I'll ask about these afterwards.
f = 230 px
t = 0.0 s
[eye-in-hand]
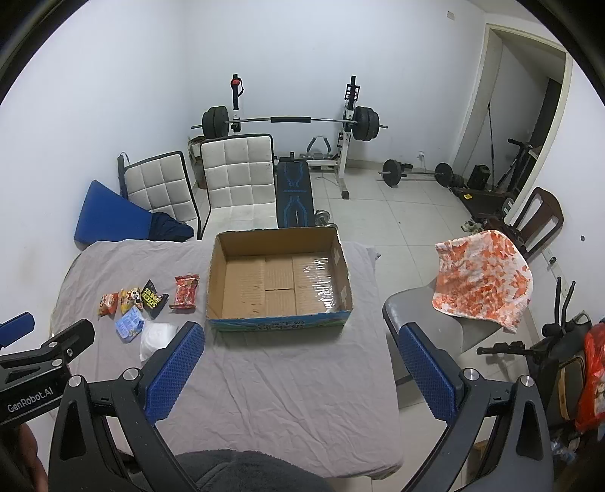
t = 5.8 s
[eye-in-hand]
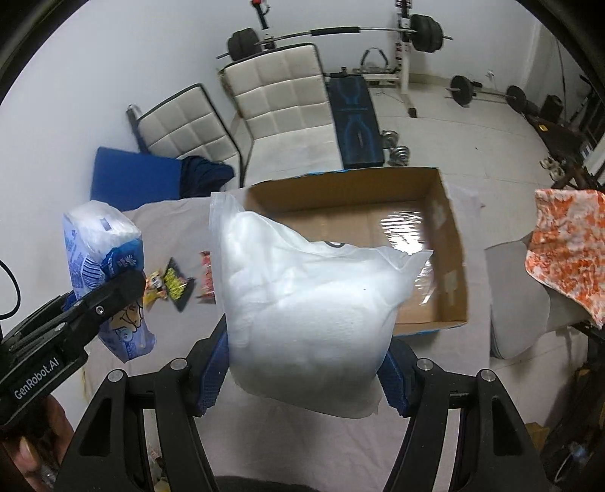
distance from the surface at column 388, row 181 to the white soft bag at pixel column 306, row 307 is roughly 0.35 metres
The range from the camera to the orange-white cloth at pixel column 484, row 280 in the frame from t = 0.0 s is 0.75 metres.
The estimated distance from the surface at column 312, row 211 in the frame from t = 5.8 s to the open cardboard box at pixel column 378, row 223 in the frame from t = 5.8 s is 0.13 metres.
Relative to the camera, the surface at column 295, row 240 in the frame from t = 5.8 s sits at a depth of 0.11 metres.
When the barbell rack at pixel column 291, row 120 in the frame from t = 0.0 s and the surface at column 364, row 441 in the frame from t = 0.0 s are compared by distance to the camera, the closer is the surface at column 364, row 441 in the frame from t = 0.0 s.
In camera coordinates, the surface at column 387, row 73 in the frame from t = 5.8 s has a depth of 1.44 metres.
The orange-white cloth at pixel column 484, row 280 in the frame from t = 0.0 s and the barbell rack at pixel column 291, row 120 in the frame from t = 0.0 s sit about 1.76 metres from each other.
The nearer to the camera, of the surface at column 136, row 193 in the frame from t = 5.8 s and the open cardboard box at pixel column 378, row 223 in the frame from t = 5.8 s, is the open cardboard box at pixel column 378, row 223 in the frame from t = 5.8 s.
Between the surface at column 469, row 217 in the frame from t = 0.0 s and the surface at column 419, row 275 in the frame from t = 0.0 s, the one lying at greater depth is the surface at column 469, row 217 in the frame from t = 0.0 s.
